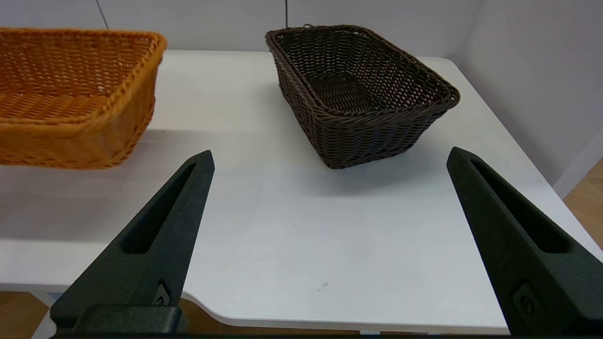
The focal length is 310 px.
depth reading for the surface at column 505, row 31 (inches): 21
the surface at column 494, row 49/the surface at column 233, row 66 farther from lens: surface at column 233, row 66
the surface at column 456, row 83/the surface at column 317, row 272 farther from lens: surface at column 456, row 83
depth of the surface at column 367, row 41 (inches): 21
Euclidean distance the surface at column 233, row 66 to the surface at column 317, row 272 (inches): 21
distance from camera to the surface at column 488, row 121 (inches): 20
